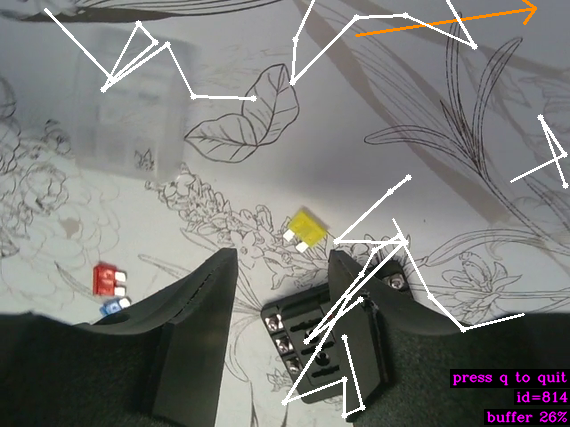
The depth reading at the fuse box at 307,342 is 18.9 centimeters.
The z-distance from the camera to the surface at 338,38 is 17.2 centimeters.
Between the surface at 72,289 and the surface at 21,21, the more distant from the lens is the surface at 72,289.
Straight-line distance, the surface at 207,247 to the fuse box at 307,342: 7.8 centimeters.
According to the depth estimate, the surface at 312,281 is 20.3 centimeters from the camera.
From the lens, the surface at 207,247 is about 20.4 centimeters away.
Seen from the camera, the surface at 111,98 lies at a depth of 18.9 centimeters.
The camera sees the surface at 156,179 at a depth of 19.8 centimeters.
